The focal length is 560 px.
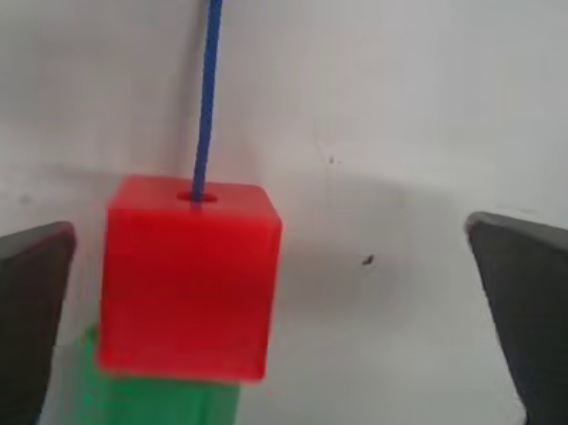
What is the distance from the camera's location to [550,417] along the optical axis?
0.082m

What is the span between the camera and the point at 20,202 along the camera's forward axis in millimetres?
106

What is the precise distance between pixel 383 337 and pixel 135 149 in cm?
6.5

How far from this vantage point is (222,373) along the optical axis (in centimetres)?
9.2

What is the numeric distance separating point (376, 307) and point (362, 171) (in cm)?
2.9

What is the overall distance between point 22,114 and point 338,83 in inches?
2.40

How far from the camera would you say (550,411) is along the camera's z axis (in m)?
0.082

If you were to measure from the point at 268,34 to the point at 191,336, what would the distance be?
0.184 feet

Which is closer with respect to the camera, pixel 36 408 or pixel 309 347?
pixel 36 408

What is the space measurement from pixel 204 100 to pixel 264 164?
0.017 metres

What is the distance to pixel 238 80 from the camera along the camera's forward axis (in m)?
0.105

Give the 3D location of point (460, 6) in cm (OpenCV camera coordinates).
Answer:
(3.3, -3.9, 10.8)

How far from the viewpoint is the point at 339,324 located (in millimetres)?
121

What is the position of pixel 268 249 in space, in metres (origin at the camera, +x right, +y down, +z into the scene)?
(-0.003, 0.006, 0.089)

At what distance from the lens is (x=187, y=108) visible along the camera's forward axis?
10.6 cm

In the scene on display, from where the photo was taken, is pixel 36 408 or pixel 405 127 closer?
pixel 36 408

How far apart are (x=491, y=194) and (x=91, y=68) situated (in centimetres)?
8.3

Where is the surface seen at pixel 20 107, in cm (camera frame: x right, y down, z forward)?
(-5.0, -2.0, 10.1)

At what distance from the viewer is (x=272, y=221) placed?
3.49 inches

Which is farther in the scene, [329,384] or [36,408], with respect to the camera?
[329,384]

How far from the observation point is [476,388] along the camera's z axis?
129 mm
